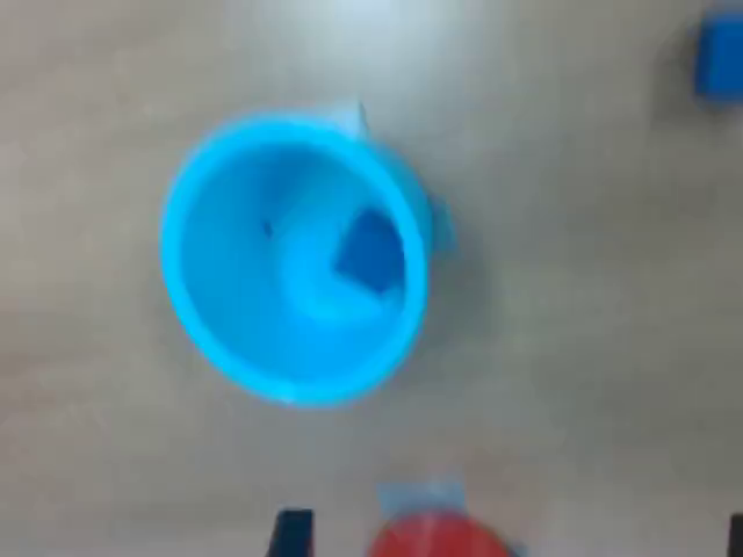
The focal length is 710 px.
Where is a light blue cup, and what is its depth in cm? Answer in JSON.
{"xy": [297, 237], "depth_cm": 32.5}
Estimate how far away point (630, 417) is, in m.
0.32
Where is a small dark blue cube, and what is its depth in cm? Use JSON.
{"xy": [721, 40], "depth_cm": 24.5}
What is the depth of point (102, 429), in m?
0.39
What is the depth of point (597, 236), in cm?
29.9
